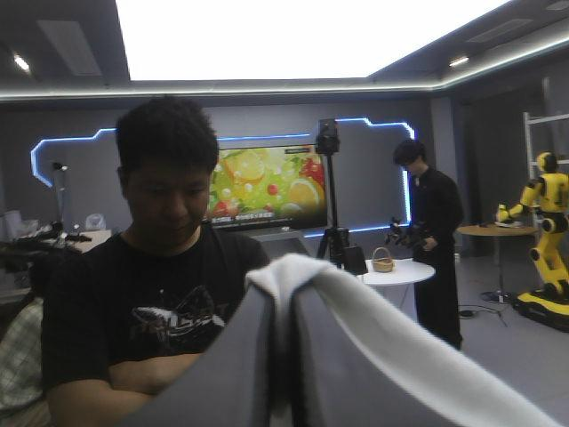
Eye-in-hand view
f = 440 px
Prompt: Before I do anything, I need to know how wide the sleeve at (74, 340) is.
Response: roughly 9.7 cm

